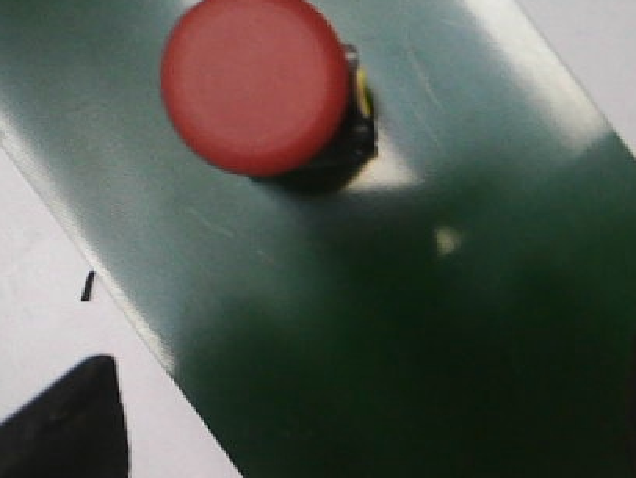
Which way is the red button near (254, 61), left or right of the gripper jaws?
left

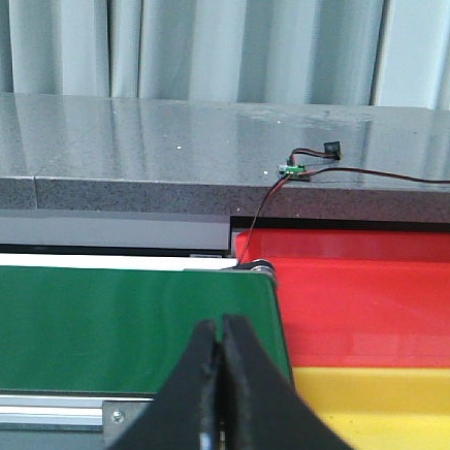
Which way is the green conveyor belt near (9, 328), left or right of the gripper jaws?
left

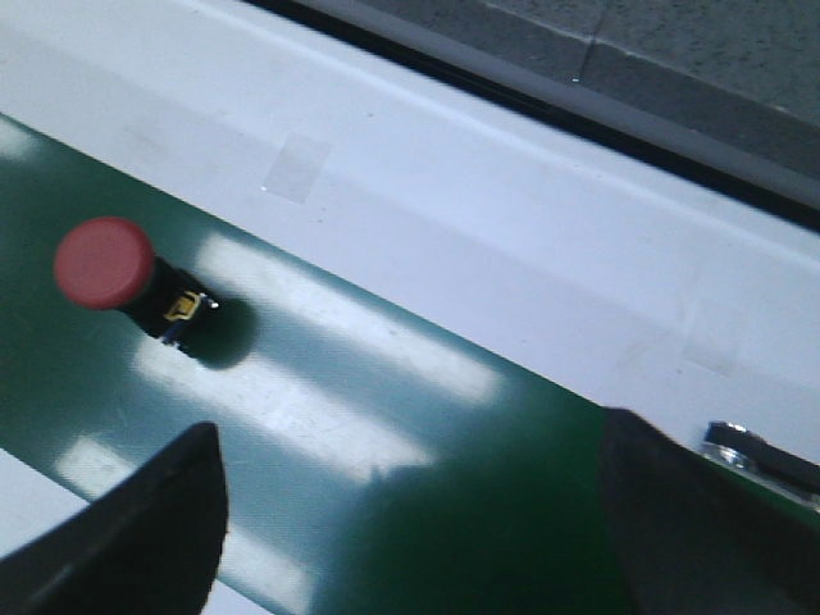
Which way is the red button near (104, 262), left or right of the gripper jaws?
left

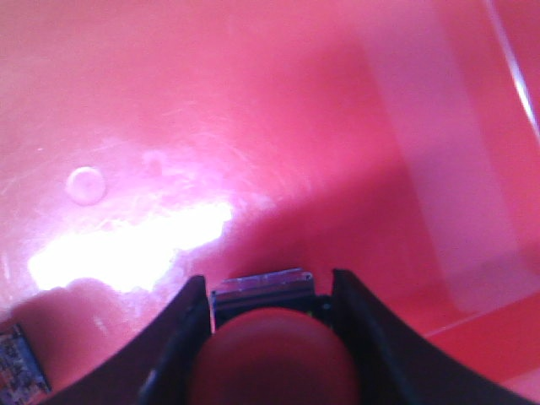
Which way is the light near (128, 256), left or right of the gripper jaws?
left

